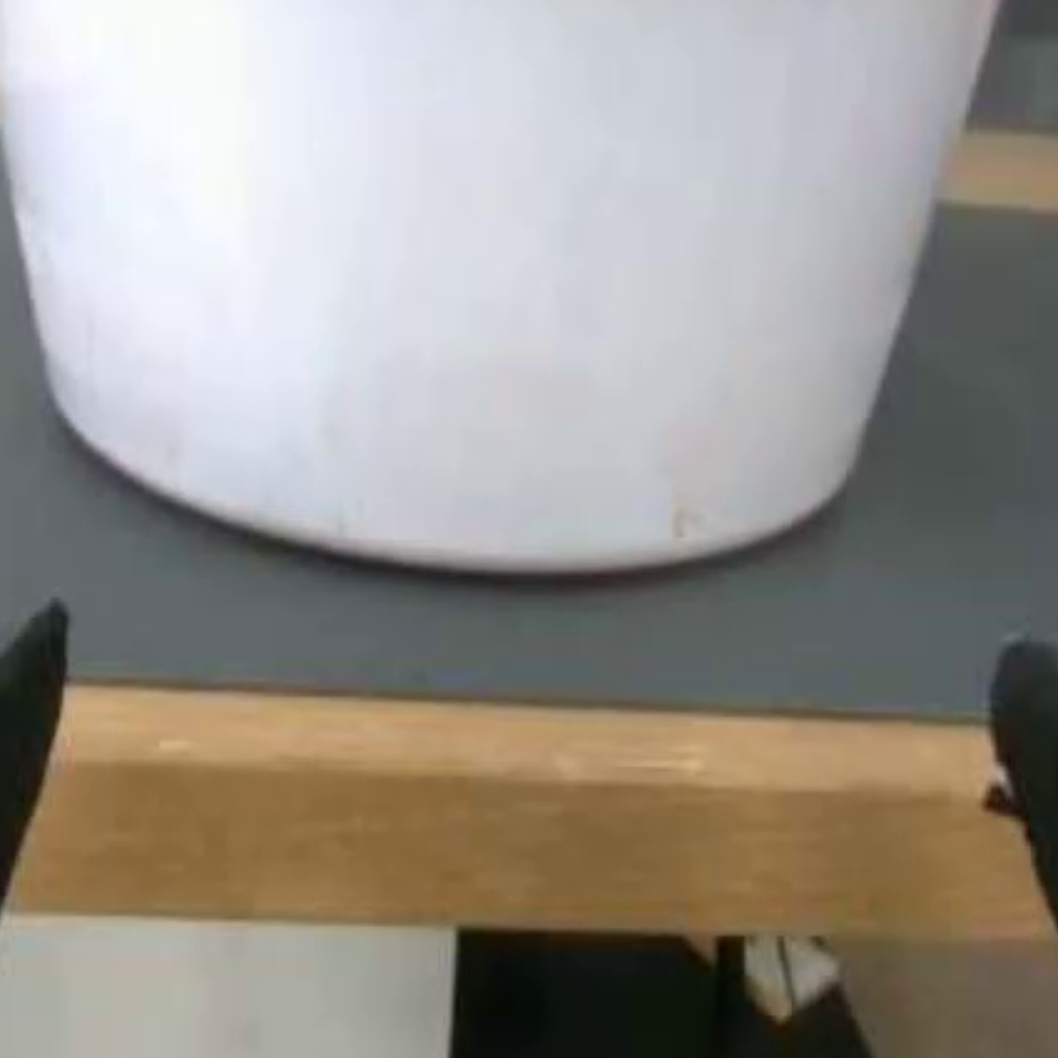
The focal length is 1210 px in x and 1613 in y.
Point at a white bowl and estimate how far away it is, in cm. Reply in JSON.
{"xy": [479, 175], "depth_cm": 19.3}
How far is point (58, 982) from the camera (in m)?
1.024
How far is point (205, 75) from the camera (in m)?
0.193
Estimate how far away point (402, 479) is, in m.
0.219
